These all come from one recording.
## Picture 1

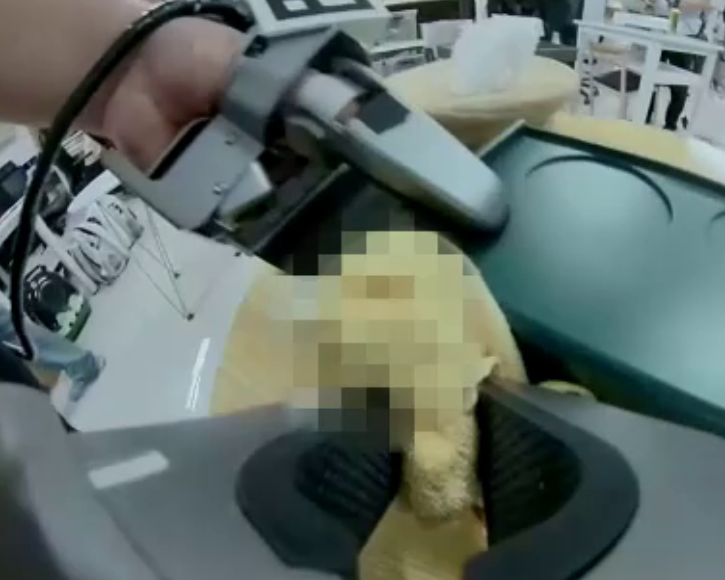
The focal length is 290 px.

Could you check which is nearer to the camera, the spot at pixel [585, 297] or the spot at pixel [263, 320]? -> The spot at pixel [585, 297].
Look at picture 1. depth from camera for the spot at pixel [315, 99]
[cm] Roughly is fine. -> 10 centimeters.
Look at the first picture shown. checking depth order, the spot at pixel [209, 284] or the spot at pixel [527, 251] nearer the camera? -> The spot at pixel [527, 251].
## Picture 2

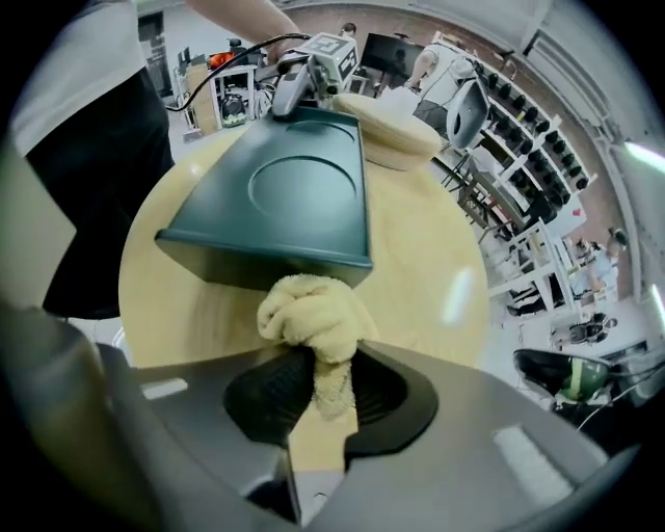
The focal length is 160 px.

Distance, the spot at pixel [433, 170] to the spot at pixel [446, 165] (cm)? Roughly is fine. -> 49 centimeters.
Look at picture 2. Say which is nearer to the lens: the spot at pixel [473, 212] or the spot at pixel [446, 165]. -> The spot at pixel [473, 212].
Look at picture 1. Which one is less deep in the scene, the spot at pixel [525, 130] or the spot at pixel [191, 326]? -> The spot at pixel [525, 130].
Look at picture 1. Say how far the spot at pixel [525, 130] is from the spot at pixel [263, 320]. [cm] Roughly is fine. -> 24 centimeters.
